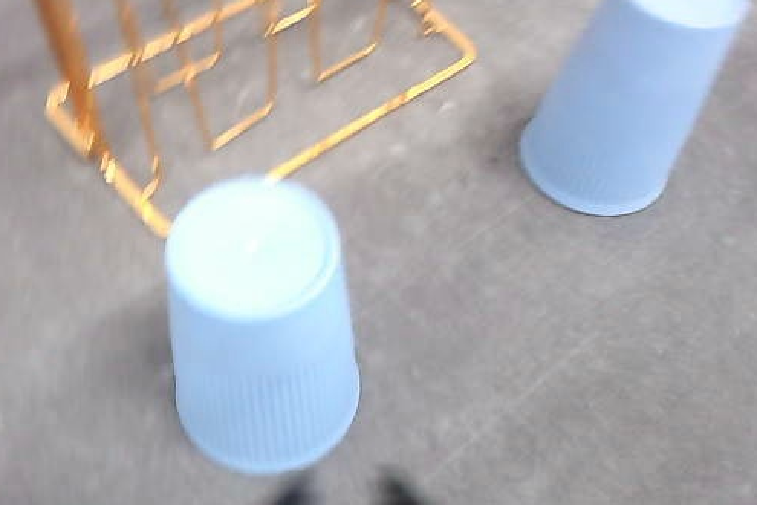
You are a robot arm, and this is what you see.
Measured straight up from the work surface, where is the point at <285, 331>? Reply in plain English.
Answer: The point at <285, 331> is 0.098 metres above the work surface.
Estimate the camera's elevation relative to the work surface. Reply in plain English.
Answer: The camera is 0.297 metres above the work surface.
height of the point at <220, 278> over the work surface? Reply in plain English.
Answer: The point at <220, 278> is 0.109 metres above the work surface.
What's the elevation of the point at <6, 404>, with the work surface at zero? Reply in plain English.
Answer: Relative to the work surface, the height of the point at <6, 404> is 0.000 metres.
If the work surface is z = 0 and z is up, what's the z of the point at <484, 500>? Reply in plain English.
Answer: Relative to the work surface, the height of the point at <484, 500> is 0.000 metres.
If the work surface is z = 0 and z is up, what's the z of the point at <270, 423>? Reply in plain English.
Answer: The point at <270, 423> is 0.041 metres above the work surface.
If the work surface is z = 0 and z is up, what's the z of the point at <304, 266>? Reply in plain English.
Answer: Relative to the work surface, the height of the point at <304, 266> is 0.110 metres.
